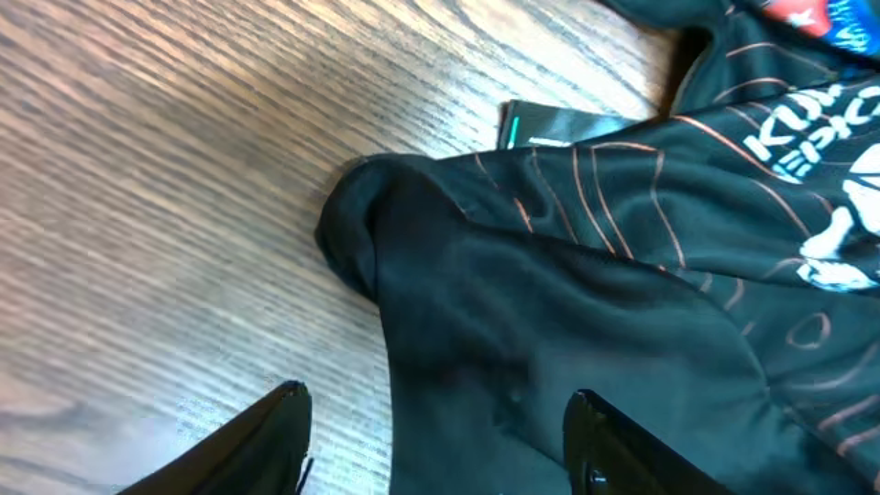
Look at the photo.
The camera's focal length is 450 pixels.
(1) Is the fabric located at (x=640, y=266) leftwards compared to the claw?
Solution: no
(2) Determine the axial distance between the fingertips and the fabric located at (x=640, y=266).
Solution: 1.6in
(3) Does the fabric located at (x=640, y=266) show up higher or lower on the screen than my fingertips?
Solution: higher
